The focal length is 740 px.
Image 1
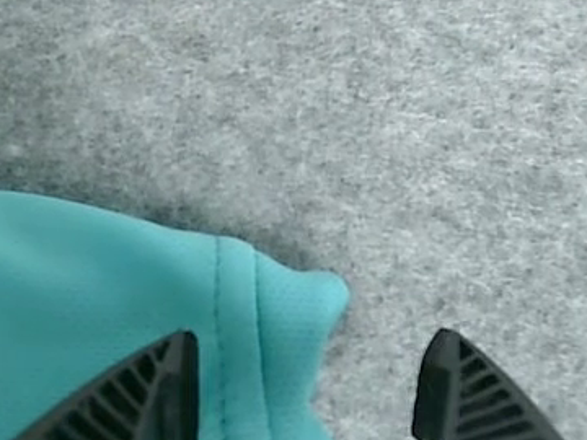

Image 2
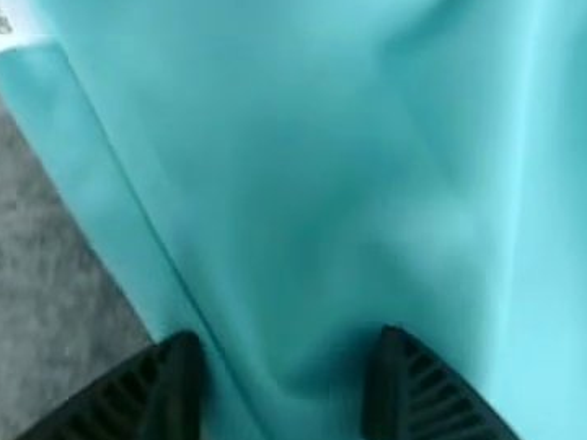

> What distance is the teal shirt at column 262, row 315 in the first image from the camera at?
13.4 cm
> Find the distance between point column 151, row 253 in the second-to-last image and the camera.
13.6 cm
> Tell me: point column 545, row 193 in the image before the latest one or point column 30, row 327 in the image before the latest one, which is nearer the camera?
Point column 30, row 327 in the image before the latest one
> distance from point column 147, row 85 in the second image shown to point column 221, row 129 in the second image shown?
1.6 cm
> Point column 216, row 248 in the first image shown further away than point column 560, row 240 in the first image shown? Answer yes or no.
No
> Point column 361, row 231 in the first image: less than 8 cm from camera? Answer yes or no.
No
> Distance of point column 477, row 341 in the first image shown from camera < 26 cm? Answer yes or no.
Yes
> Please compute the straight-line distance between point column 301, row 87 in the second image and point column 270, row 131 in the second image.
1.1 cm
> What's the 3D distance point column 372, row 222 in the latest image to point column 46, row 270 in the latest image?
6.1 cm
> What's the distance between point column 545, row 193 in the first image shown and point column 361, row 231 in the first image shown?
4.4 cm
